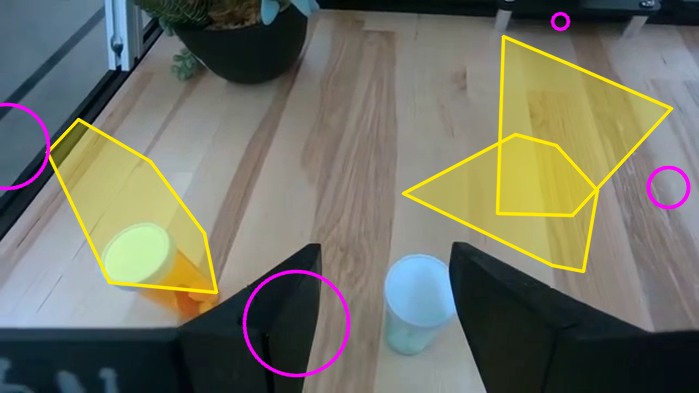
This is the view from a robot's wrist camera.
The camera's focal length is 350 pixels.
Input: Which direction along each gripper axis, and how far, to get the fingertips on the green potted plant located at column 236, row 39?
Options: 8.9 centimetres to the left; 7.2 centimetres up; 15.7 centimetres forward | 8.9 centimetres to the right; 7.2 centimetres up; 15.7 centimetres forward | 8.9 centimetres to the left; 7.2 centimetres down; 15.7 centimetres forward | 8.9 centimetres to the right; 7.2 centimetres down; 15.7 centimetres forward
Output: 8.9 centimetres to the left; 7.2 centimetres up; 15.7 centimetres forward
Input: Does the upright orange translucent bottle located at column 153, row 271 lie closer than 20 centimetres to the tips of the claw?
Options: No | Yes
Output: Yes
